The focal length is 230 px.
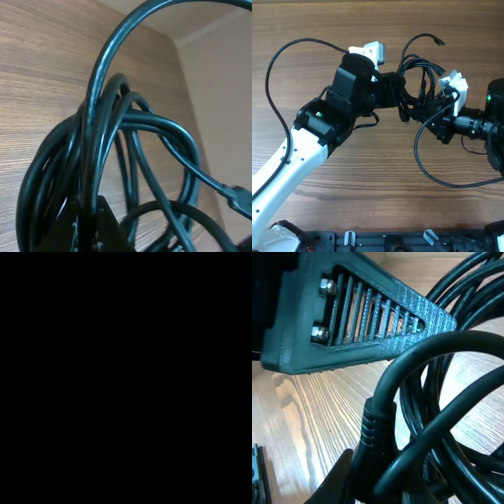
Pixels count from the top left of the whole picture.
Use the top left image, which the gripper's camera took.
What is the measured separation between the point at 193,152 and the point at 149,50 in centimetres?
64.6

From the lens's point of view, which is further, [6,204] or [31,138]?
[31,138]

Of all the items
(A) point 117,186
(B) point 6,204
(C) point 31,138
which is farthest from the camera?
(A) point 117,186

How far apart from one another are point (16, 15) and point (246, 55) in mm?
683

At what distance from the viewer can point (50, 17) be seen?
0.43 m

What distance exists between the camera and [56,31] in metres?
0.44

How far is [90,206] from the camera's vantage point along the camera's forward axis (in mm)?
79

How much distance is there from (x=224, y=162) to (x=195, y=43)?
0.42m

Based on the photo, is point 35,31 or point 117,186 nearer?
point 35,31

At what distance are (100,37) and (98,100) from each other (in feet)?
1.65

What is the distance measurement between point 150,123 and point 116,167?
375 millimetres

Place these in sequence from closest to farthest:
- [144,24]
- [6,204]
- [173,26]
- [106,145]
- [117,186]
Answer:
[106,145] → [6,204] → [117,186] → [144,24] → [173,26]

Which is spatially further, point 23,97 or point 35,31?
point 35,31

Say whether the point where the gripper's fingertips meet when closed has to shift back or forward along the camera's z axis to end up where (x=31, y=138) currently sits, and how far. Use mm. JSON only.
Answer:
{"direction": "forward", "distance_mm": 244}

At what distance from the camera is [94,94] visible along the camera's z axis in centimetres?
8.9

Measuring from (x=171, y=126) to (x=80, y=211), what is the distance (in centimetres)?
5.9

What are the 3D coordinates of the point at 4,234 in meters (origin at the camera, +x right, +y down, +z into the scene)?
(-0.158, 0.143, 0.274)

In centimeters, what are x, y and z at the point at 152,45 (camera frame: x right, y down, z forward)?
(8.0, -25.4, 74.2)

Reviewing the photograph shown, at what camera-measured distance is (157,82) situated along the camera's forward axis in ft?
2.32

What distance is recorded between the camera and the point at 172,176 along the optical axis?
0.63 meters

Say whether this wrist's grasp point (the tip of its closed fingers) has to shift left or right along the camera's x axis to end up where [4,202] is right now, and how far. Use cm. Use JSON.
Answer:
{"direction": "left", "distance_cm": 14.7}

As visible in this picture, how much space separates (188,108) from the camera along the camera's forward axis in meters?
0.82

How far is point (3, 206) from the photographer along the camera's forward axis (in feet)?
0.92

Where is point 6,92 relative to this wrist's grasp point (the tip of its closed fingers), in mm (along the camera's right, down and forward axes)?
(-166, -86, 231)

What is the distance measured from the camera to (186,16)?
2.467ft

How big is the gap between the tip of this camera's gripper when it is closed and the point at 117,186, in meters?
0.38

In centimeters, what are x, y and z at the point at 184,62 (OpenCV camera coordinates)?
(21.1, -23.7, 88.3)
